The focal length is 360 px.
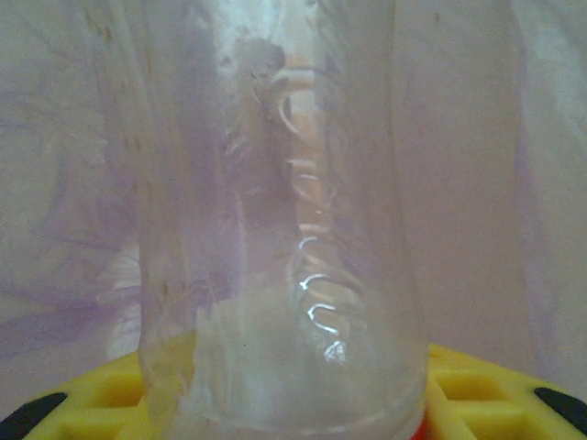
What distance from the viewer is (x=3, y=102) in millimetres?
318

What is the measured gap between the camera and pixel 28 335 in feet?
0.957

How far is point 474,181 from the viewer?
0.338 meters

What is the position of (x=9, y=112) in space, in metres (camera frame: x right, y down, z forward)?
(-0.253, -0.096, 0.318)

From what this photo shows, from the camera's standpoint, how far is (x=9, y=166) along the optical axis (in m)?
0.309

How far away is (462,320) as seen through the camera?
0.311 m

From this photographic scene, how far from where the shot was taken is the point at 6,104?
319mm

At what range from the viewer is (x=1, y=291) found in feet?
0.960

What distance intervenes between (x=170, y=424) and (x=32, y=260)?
30.9 cm

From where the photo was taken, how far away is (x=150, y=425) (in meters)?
0.057

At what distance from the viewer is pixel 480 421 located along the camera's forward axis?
0.184 ft

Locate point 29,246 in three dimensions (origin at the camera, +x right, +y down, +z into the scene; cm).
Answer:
(-22.0, 2.2, 29.8)

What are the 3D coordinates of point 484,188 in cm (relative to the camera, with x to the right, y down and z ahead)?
(18.0, -2.9, 33.8)
